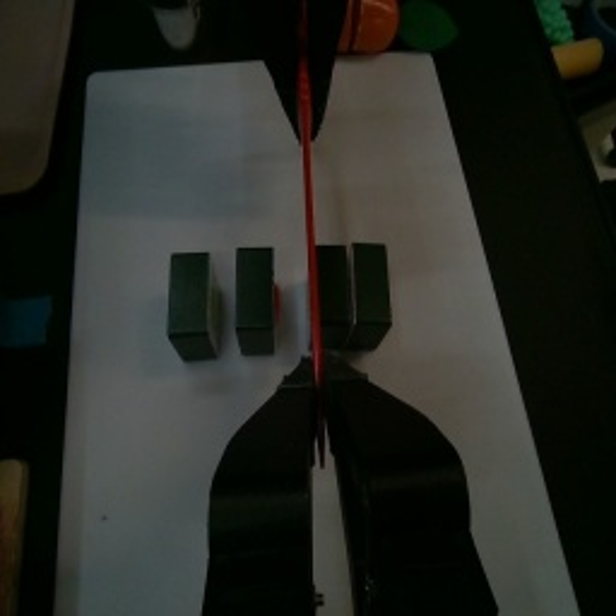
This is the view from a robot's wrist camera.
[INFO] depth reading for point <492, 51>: 0.296 m
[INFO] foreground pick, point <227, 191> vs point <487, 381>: Point <487, 381>
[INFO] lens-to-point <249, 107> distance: 0.265 m
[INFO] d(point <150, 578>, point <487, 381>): 0.191 m
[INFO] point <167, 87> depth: 0.269 m
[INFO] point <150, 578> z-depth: 0.173 m
